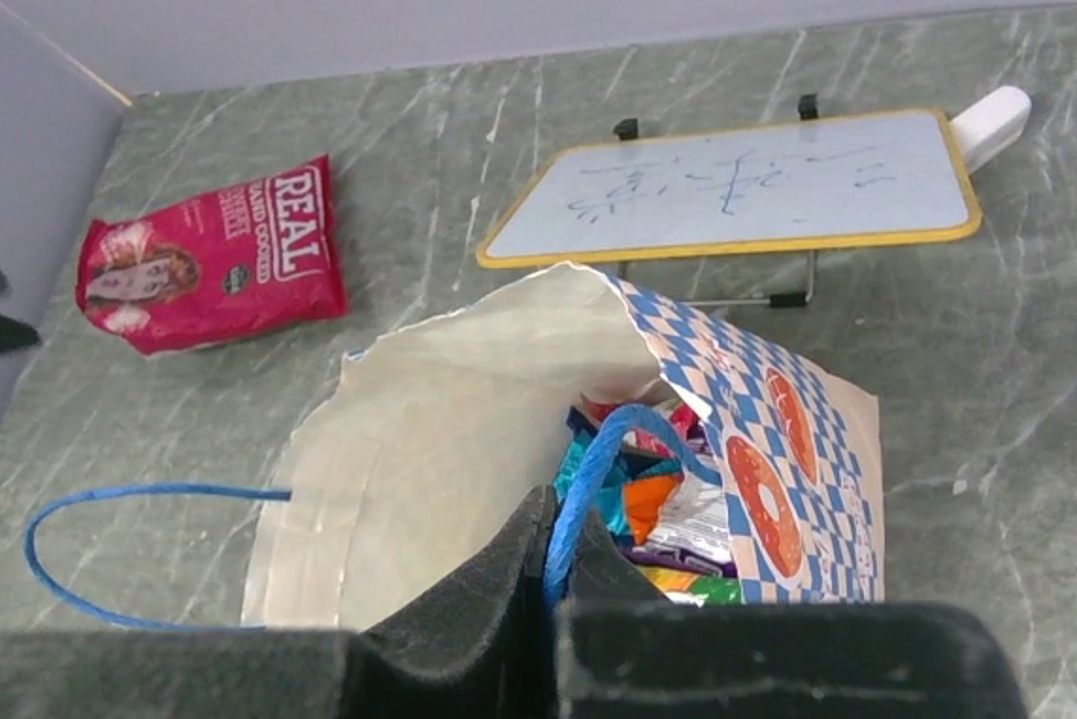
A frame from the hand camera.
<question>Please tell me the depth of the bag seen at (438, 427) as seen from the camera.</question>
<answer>About 40.6 centimeters</answer>
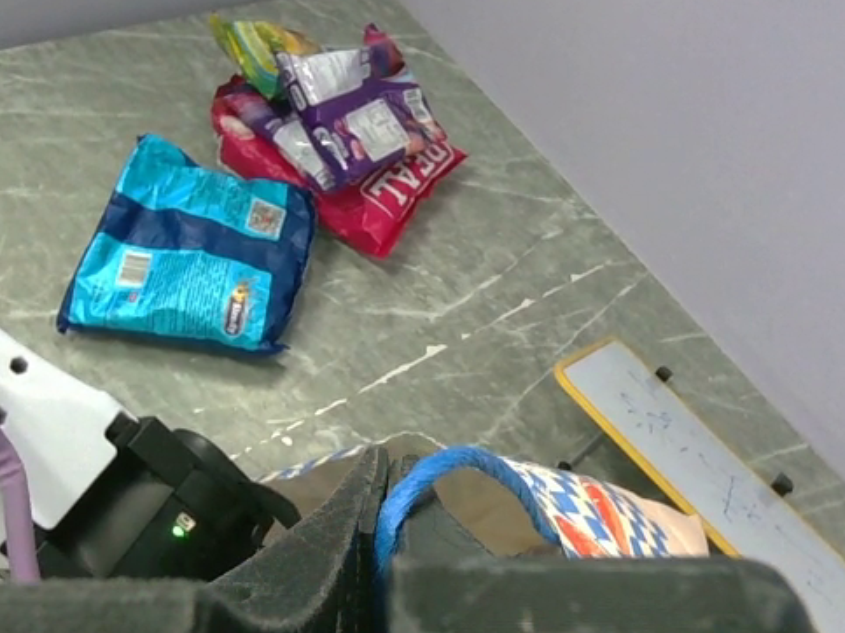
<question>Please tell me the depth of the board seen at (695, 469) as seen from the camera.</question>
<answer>About 51.9 centimeters</answer>
